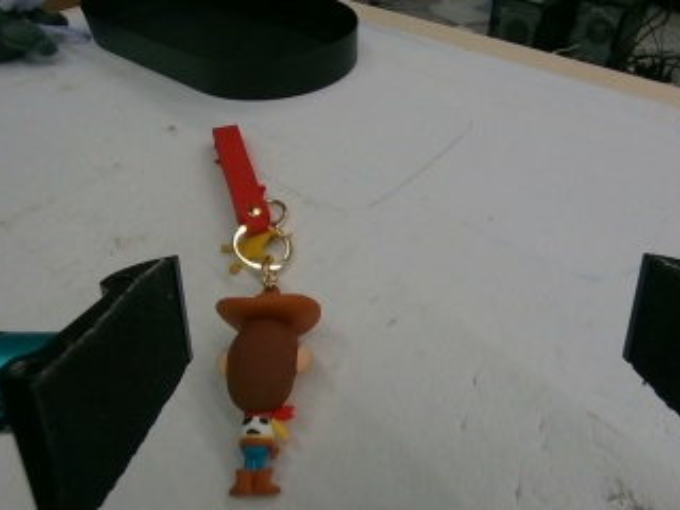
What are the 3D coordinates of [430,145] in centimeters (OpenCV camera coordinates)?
(5.9, -7.1, 29.7)

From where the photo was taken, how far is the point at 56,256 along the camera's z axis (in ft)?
0.788

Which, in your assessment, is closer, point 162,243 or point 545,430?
point 545,430

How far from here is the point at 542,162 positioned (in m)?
0.277

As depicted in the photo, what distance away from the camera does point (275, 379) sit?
0.159 metres

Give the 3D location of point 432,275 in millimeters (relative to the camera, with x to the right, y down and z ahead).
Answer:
(44, 10, 219)

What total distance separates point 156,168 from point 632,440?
0.282m

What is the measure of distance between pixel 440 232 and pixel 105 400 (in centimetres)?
19.5

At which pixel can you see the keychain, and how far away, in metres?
(262, 351), 0.163 metres

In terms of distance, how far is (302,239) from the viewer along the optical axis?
0.789 ft

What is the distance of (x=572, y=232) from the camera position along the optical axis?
0.234 meters

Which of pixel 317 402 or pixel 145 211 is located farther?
pixel 145 211

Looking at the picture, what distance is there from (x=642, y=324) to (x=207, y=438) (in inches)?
5.69

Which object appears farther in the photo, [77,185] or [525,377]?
[77,185]

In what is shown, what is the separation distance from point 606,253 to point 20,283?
28.7 centimetres

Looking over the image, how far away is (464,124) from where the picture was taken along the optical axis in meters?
0.313

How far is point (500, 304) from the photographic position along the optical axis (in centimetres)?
20.4

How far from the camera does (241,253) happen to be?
229 mm
